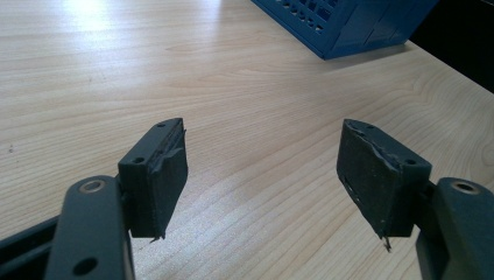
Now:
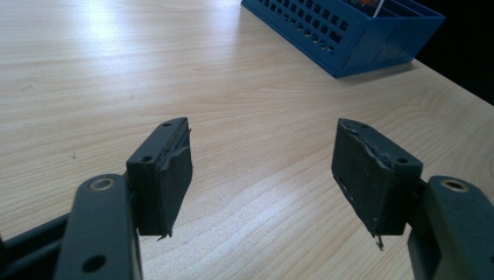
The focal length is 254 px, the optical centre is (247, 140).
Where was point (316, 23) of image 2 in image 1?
[303, 0]
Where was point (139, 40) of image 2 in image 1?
[103, 15]
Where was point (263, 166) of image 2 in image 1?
[238, 157]
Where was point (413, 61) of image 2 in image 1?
[406, 42]
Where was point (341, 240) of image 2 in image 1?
[323, 240]
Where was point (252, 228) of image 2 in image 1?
[221, 228]
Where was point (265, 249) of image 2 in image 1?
[235, 252]
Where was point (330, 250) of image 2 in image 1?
[309, 251]
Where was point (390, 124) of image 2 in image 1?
[381, 109]
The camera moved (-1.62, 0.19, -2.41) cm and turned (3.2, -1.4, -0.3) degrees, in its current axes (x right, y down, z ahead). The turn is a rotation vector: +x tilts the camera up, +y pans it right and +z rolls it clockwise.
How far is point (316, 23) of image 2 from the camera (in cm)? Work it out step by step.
Match in image 1: (303, 0)
Lens distortion: small
Without the rotation = (303, 0) rotated by (-3.2, 1.4, 0.3) degrees = (309, 18)
Shift in x = 309 - 316 = -7 px, too small to triangulate
Depth by eye ≈ 37.9 cm
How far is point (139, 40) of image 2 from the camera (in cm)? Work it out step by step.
Match in image 1: (103, 15)
Lens distortion: small
Without the rotation = (103, 15) rotated by (-3.2, 1.4, 0.3) degrees = (115, 33)
Shift in x = 115 - 139 = -24 px
Pixels from centre = 115 - 247 = -132 px
Depth = (focal length · move right - pixels from centre · move ahead) / shift = (254 · (-1.62) - (-132) · (-2.41)) / (-24) = (-411.48 - 318.12) / (-24) = -729.6 / (-24) = 30.4 cm
